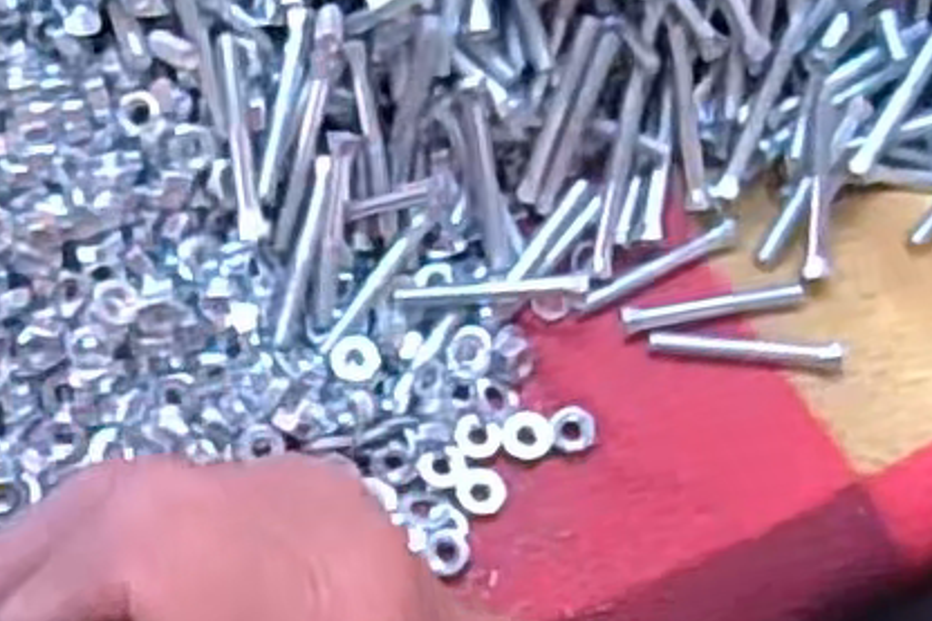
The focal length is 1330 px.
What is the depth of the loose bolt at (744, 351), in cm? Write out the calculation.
Edge pixels: (643, 346), (845, 361)
Physical size ≈ 6.1 cm
Size in the image = √((845 − 643)² + (361 − 346)²) = 203 px
Distance = focal length × physical size ÷ size in the image = 1330 × 6.1 ÷ 203 = 40.0 cm
